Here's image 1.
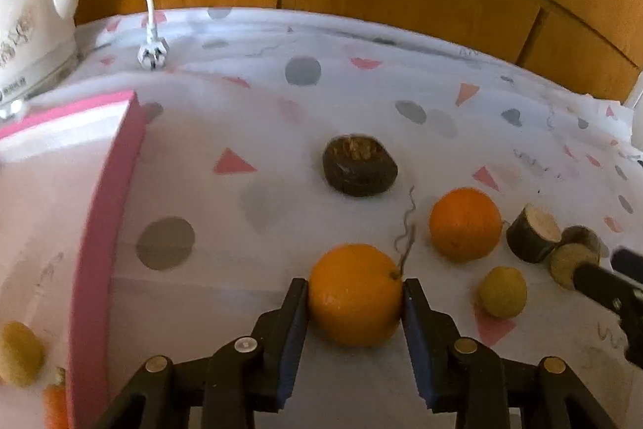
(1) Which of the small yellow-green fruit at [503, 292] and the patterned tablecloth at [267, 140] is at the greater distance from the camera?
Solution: patterned tablecloth
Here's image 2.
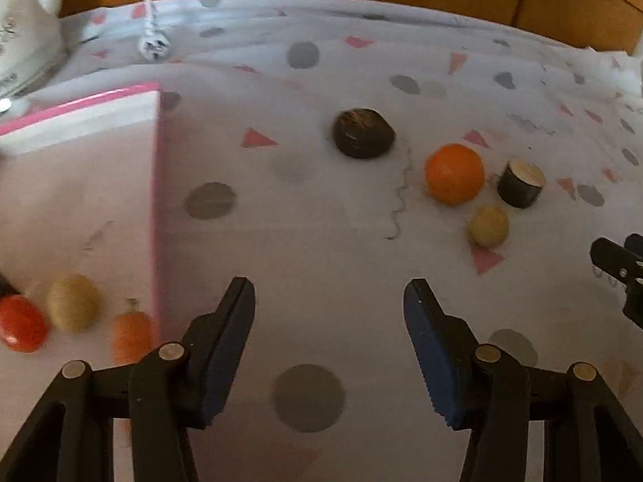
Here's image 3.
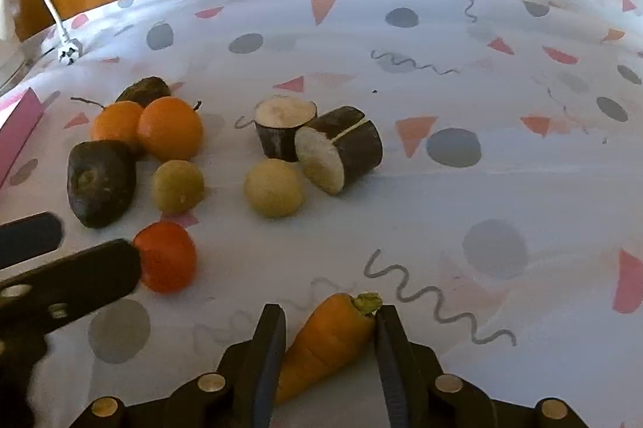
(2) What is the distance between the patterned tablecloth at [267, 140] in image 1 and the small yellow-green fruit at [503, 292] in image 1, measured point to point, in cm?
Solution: 16.3
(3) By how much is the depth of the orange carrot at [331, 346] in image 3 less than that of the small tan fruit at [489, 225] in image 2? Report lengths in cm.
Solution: 7.4
